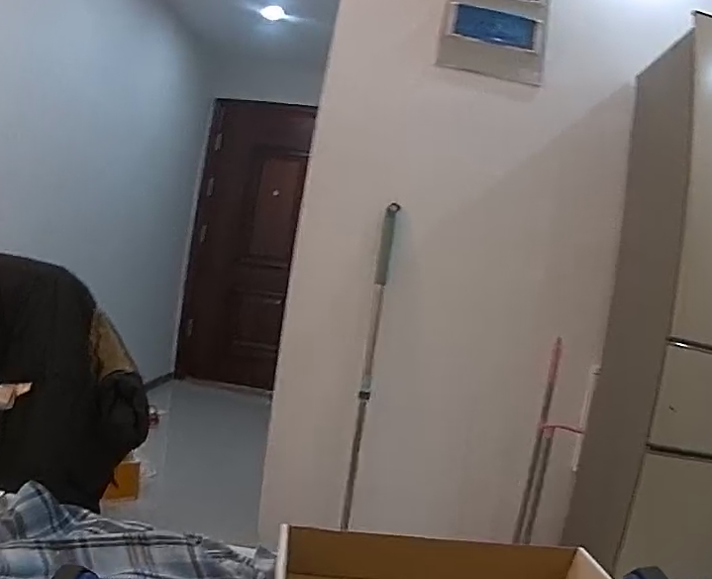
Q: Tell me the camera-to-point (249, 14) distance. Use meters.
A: Approx. 3.45 m
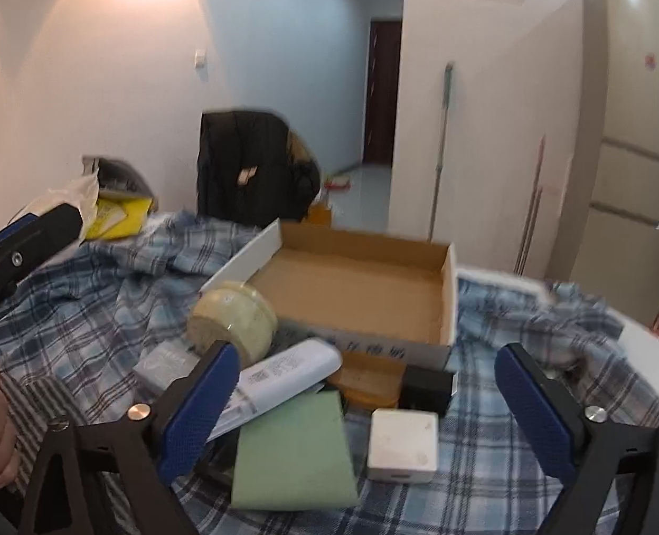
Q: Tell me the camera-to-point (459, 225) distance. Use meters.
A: Approx. 1.62 m
